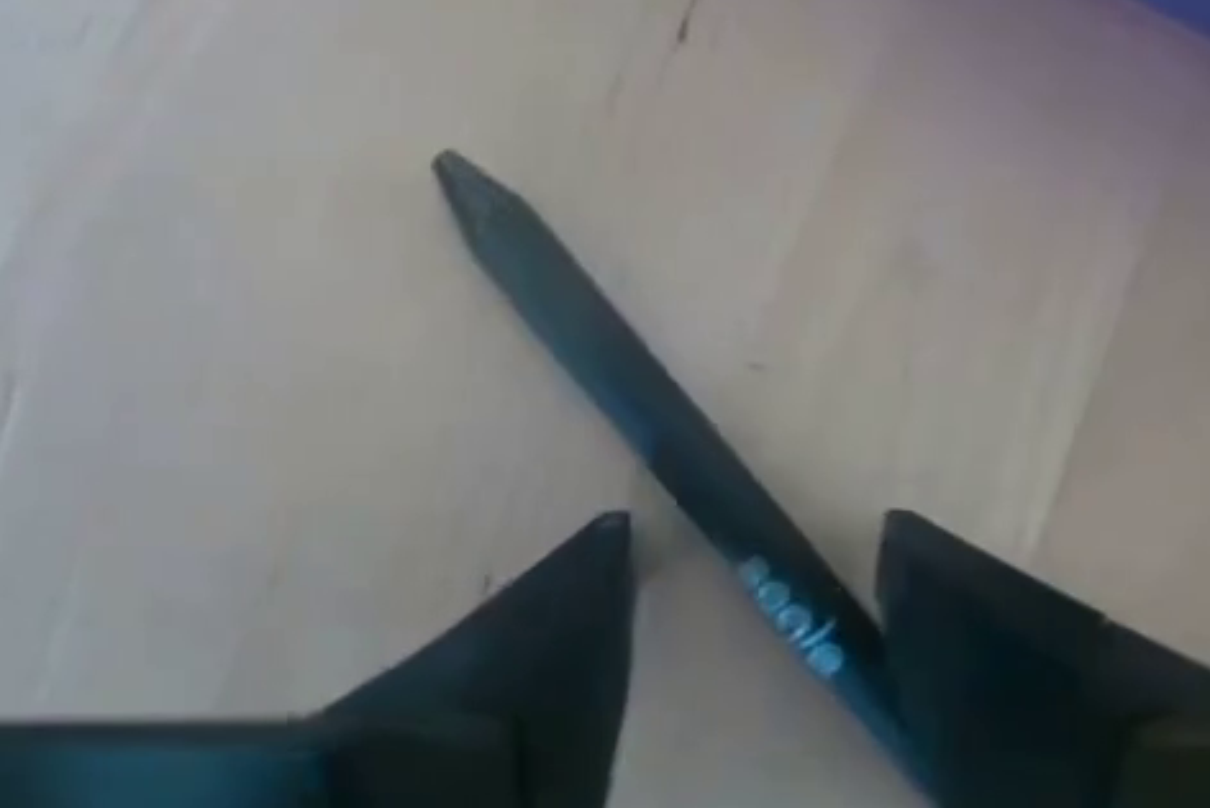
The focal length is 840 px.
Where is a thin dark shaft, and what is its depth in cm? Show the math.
Pixel: (798, 596)
Edge pixels: (440, 154), (899, 716)
Apparent size = √((899 - 440)² + (716 - 154)²) = 726 px
Actual size ≈ 8.4 cm
Depth = focal length × actual size / apparent size = 840 × 8.4 / 726 = 9.7 cm
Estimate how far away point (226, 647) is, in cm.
9.1
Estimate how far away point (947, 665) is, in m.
0.08
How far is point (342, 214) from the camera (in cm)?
9.4
